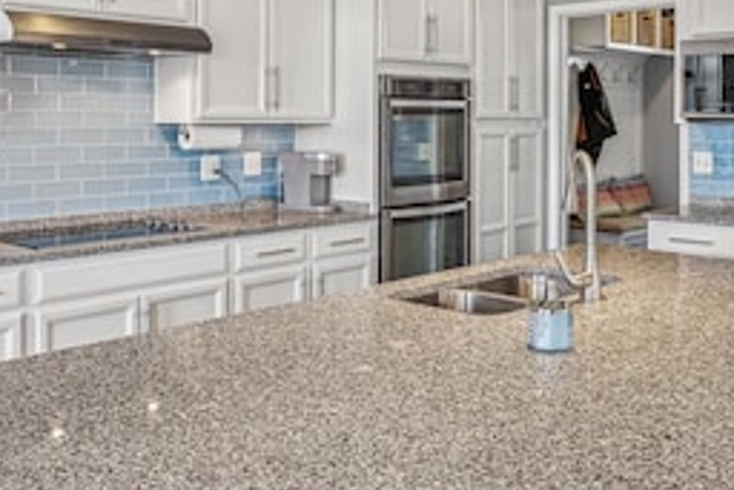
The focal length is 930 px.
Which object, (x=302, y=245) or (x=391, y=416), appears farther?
(x=302, y=245)

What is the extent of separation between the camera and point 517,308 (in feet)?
7.99

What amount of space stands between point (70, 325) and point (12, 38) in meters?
1.00

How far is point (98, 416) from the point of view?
58.6 inches

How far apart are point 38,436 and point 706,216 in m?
3.55

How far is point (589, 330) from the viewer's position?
6.61 feet

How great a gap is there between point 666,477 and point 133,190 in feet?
10.3

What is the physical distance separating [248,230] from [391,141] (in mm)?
913

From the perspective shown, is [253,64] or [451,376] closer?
[451,376]

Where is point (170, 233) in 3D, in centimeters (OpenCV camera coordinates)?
(-76, -6, 364)

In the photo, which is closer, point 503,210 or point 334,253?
point 334,253

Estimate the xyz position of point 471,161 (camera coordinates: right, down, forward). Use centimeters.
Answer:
(53, -43, 474)

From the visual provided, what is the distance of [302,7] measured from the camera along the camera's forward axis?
4.21 metres

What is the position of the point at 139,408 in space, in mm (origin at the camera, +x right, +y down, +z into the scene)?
(-361, 252, 1530)

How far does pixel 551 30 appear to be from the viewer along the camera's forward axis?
17.1ft

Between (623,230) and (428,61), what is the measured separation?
2.22 metres

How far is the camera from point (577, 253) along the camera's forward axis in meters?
2.90

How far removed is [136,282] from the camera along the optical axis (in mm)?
3397

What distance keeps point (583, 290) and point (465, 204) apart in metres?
2.30

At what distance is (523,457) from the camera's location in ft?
4.28

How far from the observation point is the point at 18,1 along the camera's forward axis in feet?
10.6

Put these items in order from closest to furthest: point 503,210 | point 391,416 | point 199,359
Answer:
point 391,416, point 199,359, point 503,210

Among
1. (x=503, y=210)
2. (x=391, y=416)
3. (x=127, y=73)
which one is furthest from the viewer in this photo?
(x=503, y=210)
